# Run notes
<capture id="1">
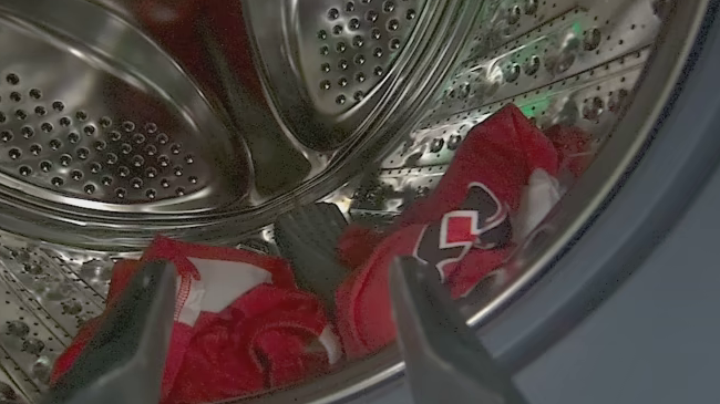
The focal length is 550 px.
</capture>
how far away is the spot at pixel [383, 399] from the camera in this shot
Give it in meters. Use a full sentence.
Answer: The photo places the spot at pixel [383, 399] at a depth of 0.248 metres.
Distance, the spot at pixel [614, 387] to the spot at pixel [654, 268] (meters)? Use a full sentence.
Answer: Between the spot at pixel [614, 387] and the spot at pixel [654, 268], the distance is 0.047 metres.
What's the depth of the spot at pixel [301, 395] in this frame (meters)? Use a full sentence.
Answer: The camera sees the spot at pixel [301, 395] at a depth of 0.254 metres.
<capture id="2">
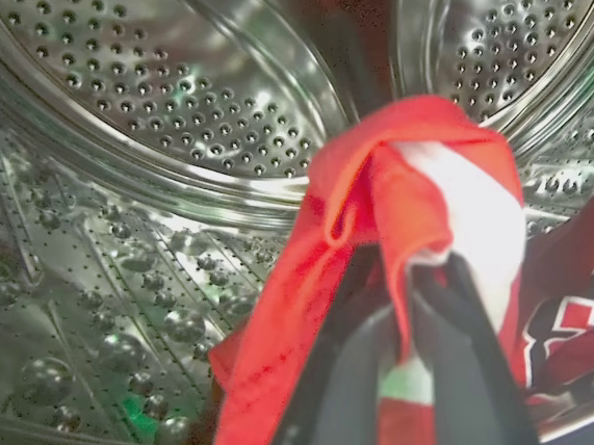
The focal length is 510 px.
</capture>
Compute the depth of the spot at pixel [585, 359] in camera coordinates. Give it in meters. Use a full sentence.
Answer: The estimated depth of the spot at pixel [585, 359] from the camera is 0.221 metres.
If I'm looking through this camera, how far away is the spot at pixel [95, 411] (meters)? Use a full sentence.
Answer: The spot at pixel [95, 411] lies at roughly 0.205 metres from the camera.
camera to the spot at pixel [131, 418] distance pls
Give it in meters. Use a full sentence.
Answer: The spot at pixel [131, 418] lies at roughly 0.212 metres from the camera.
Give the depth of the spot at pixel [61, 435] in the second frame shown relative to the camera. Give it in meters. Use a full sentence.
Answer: The spot at pixel [61, 435] in the second frame shown lies at roughly 0.189 metres from the camera.
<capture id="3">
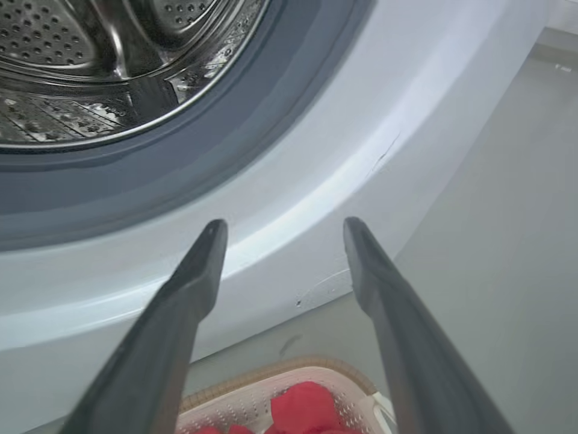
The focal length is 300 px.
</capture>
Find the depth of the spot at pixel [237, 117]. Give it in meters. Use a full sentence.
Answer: The camera sees the spot at pixel [237, 117] at a depth of 0.187 metres.
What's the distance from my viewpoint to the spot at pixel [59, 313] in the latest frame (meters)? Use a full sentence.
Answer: Seen from the camera, the spot at pixel [59, 313] in the latest frame lies at a depth of 0.220 metres.
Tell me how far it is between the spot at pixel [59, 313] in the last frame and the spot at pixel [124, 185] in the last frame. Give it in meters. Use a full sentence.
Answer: The distance separating the spot at pixel [59, 313] in the last frame and the spot at pixel [124, 185] in the last frame is roughly 0.124 metres.
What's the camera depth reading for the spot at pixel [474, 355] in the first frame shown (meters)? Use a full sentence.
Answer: The estimated depth of the spot at pixel [474, 355] in the first frame shown from the camera is 0.082 metres.
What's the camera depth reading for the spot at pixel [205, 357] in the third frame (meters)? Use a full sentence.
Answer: The spot at pixel [205, 357] in the third frame appears at a camera distance of 0.413 metres.
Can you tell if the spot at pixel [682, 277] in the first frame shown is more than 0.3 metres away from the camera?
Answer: No.
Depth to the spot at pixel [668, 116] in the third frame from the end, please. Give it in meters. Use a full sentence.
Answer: The estimated depth of the spot at pixel [668, 116] in the third frame from the end from the camera is 0.225 metres.
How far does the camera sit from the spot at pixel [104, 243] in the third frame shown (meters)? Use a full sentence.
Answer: The z-distance from the camera to the spot at pixel [104, 243] in the third frame shown is 0.203 metres.
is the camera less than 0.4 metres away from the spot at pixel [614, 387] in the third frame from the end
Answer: Yes.
